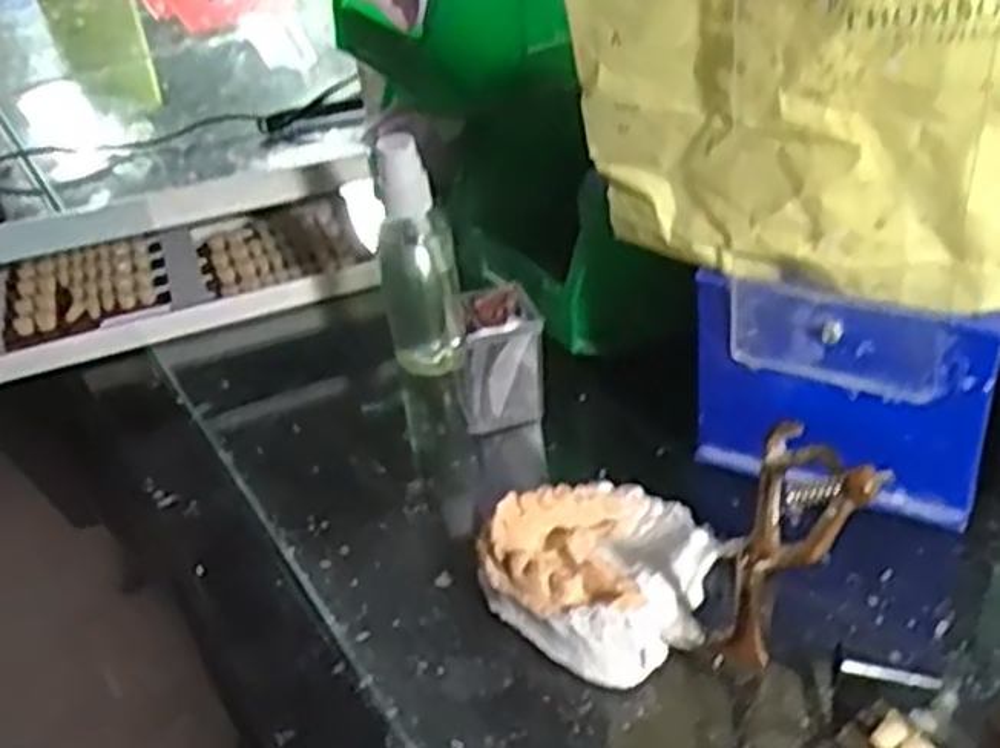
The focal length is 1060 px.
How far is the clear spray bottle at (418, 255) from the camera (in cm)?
46.9
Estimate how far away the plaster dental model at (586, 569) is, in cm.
36.7
